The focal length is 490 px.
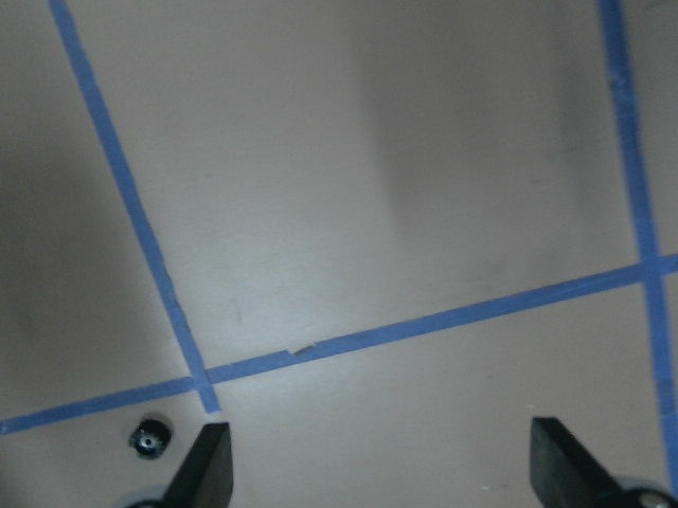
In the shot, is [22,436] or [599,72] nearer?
[599,72]

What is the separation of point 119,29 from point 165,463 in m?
0.247

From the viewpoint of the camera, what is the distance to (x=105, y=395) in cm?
29.5

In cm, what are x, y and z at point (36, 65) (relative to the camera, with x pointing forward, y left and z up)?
(24.6, 15.3, 9.5)

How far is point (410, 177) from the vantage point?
0.802 ft

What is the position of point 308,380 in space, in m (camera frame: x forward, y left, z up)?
(0.280, 0.018, -0.072)

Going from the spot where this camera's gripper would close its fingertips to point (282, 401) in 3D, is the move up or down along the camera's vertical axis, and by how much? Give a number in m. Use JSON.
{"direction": "down", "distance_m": 0.028}

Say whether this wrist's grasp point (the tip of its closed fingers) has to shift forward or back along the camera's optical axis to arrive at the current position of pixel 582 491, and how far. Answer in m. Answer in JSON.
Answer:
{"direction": "back", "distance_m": 0.046}

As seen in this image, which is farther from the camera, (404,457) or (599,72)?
(404,457)

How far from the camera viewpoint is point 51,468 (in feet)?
1.028

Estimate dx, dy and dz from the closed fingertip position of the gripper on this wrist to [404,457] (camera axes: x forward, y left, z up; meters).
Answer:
(0.128, -0.025, -0.061)

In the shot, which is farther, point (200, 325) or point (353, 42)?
point (200, 325)

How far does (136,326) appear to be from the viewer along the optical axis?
0.920ft

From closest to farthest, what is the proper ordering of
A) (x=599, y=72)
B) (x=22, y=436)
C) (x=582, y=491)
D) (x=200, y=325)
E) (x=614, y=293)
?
(x=582, y=491), (x=599, y=72), (x=614, y=293), (x=200, y=325), (x=22, y=436)

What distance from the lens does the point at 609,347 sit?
258 mm

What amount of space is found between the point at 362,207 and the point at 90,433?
220 mm

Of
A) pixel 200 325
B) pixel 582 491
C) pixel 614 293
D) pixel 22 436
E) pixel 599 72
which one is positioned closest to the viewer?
pixel 582 491

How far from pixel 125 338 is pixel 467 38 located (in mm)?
241

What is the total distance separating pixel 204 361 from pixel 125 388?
5.4 centimetres

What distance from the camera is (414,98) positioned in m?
0.234

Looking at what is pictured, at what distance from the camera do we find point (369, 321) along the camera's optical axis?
267 mm

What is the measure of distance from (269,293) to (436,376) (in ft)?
0.337

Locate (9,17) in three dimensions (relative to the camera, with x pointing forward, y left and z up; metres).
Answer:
(0.240, 0.164, 0.117)

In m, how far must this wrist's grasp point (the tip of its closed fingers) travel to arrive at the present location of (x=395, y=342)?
0.110

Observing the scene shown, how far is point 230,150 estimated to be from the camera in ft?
0.816

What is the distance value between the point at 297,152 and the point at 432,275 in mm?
94

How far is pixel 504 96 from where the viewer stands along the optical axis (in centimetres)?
23.0
